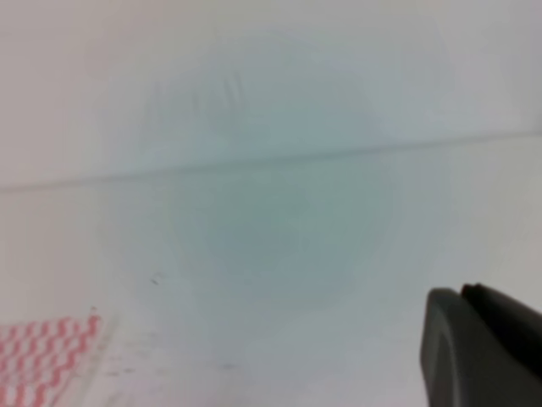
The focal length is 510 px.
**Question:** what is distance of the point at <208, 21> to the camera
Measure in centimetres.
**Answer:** ~53 centimetres.

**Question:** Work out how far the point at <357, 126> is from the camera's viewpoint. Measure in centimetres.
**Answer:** ~60 centimetres.

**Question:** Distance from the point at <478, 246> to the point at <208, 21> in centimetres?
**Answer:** ~34 centimetres.

